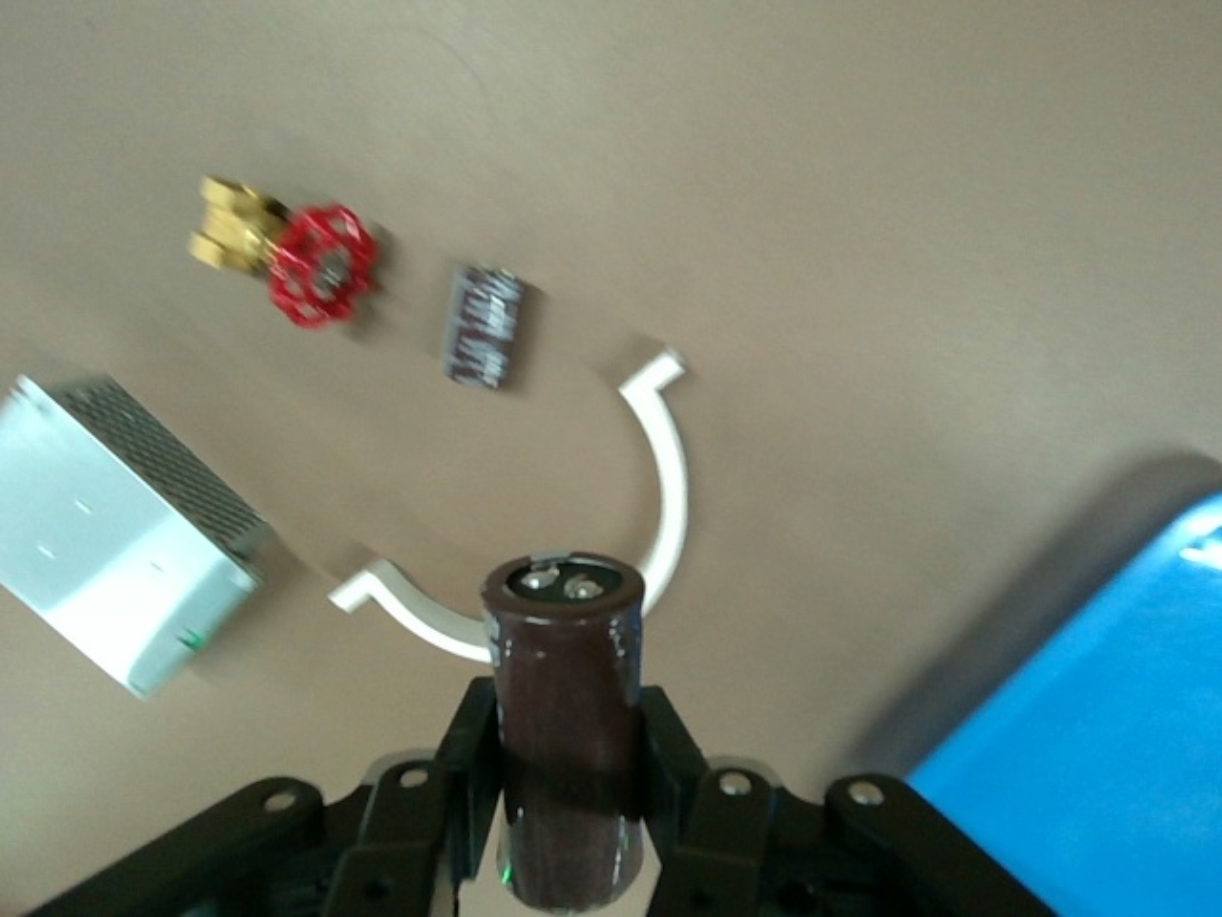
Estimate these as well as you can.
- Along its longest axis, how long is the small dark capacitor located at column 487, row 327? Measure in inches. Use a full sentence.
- Based on the photo, the length of the small dark capacitor located at column 487, row 327 is estimated at 2 in.
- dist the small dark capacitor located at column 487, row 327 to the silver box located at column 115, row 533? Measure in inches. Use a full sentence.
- In the real scene, the small dark capacitor located at column 487, row 327 and the silver box located at column 115, row 533 are separated by 8 in, point to point.
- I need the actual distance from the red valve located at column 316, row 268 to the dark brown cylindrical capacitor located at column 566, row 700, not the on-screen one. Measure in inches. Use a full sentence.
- The red valve located at column 316, row 268 and the dark brown cylindrical capacitor located at column 566, row 700 sit about 9 in from each other.
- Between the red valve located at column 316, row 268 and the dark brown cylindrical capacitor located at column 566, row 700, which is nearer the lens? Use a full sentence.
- Checking the dark brown cylindrical capacitor located at column 566, row 700 against the red valve located at column 316, row 268, the one with less depth is the dark brown cylindrical capacitor.
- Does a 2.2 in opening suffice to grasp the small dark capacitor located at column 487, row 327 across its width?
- yes
